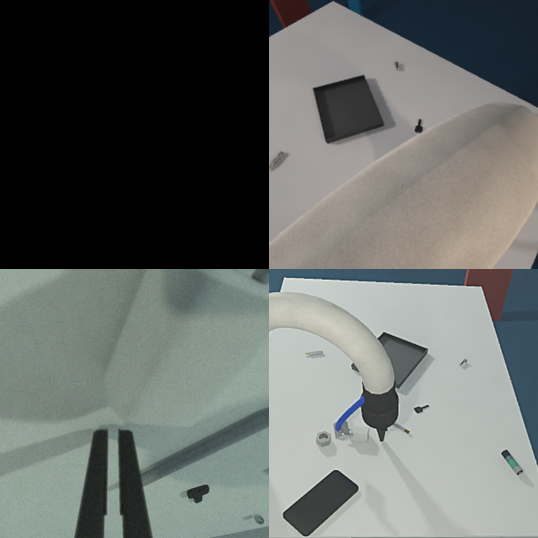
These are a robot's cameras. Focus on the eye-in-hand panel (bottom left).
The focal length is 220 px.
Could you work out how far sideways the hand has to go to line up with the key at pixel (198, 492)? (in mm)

right by 76mm

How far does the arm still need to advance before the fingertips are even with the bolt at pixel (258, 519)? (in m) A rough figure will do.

~0.07m

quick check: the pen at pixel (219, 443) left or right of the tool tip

right

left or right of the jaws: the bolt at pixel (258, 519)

right

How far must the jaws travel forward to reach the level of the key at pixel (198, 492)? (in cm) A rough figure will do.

~3cm

